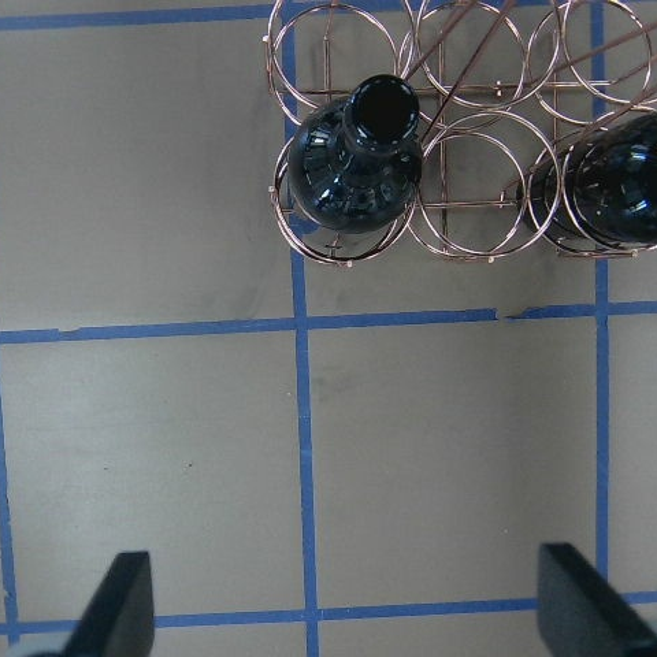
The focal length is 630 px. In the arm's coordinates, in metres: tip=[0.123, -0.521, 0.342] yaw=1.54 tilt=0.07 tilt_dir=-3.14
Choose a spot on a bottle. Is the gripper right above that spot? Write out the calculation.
Bottle: pixel (355, 149)
Going straight down, the gripper lands at: (311, 392)
Error right in the picture ≈ 0.014 m
Error up in the picture ≈ 0.126 m
Picture right, in the arm's axes = (cos(yaw), sin(yaw)) = (cos(1.54), sin(1.54)) = (0.031, 1.000)
Picture up, in the arm's axes = (-sin(yaw), cos(yaw)) = (-1.000, 0.031)
Move = error right × picture right + error up × picture up = 0.014 × (0.031, 1.000) + 0.126 × (-1.000, 0.031) = (-0.126, 0.018) m
Goal = tip + move = (0.123, -0.521) + (-0.126, 0.018) = (-0.003, -0.503) m
Distance to move = √((-0.126)² + 0.018²) = 0.127 m
Lined up (within 0.02 m)? 0.127 ≥ 0.02, so no
